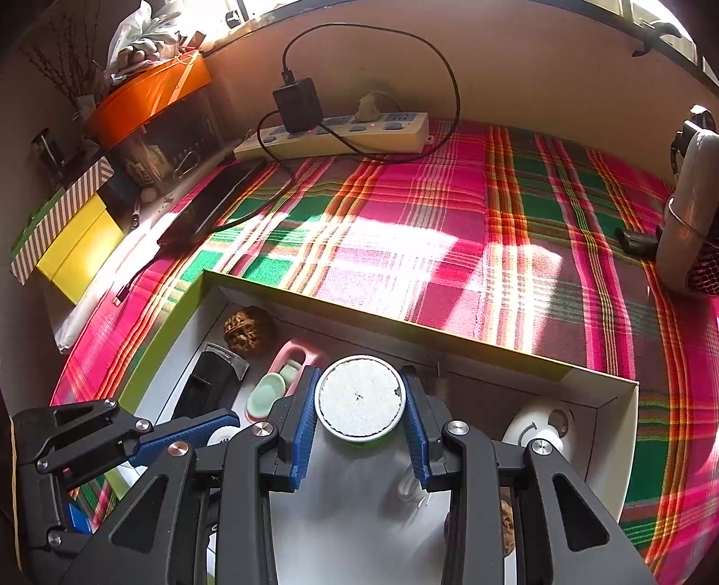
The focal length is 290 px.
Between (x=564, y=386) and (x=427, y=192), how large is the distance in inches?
7.13

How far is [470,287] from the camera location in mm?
159

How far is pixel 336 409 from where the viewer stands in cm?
9.9

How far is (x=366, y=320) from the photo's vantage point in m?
0.122

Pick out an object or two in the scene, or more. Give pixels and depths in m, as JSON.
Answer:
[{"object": "power strip", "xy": [339, 131], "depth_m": 0.288}, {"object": "plaid cloth", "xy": [451, 233], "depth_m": 0.189}]

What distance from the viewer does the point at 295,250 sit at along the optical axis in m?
0.205

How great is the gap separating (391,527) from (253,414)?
0.263 ft

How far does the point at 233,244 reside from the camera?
0.232 m

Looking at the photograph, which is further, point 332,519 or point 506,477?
point 332,519

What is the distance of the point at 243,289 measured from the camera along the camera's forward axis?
15.5 cm

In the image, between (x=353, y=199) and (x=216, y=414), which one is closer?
(x=216, y=414)

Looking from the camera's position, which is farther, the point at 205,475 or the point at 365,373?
the point at 365,373

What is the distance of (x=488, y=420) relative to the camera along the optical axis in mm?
110

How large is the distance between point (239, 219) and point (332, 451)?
22.5cm

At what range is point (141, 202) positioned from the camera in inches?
15.08

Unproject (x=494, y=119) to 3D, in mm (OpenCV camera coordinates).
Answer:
(184, -237, 303)

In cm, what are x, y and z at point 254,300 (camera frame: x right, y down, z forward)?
(-6.2, 0.4, 16.0)

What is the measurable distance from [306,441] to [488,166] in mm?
273
